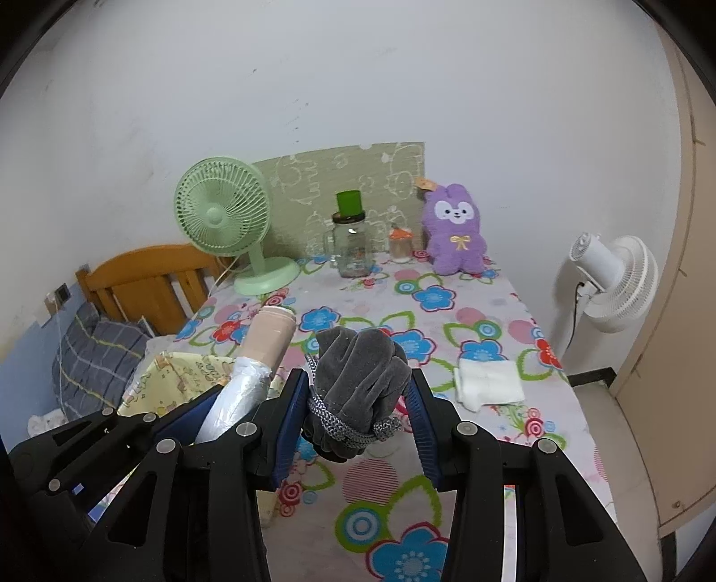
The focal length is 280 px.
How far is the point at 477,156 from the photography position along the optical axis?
55.7cm

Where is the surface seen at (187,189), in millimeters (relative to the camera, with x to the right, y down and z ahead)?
(-331, -232, 433)

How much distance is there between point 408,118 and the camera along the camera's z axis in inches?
20.78

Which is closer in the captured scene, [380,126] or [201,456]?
[201,456]

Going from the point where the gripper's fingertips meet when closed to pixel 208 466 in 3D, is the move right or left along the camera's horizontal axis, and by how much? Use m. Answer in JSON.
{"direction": "left", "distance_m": 0.044}

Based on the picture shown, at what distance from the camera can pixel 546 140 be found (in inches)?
19.35

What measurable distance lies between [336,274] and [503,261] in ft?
1.560

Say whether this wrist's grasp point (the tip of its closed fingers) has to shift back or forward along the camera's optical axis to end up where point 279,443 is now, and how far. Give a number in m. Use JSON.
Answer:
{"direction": "back", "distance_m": 0.055}

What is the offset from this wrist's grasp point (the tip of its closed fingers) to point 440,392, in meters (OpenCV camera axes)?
(0.108, 0.074, 0.204)

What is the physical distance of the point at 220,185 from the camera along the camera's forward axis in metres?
0.432

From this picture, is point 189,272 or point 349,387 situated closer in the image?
point 349,387

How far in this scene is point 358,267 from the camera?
1.973 ft

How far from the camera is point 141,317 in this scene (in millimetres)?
897

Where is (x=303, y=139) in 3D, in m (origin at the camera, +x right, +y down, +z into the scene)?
(-0.128, -0.407, 0.575)

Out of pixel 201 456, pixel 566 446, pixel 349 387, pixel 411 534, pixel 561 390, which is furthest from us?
pixel 561 390

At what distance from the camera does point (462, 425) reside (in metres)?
0.076

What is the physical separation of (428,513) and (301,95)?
793mm

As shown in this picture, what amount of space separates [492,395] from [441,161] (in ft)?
1.786

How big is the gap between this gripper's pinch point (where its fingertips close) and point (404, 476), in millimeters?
191

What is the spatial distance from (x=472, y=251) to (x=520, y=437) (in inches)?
16.04

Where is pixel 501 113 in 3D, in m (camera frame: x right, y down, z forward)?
(0.357, -0.472, 0.480)

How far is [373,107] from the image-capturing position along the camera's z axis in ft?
1.704

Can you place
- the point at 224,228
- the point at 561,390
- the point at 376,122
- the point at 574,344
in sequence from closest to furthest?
1. the point at 561,390
2. the point at 224,228
3. the point at 376,122
4. the point at 574,344

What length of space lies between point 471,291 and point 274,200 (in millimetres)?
531

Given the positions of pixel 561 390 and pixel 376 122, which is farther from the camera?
pixel 376 122

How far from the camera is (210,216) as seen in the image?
0.453 m

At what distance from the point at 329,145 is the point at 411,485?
679mm
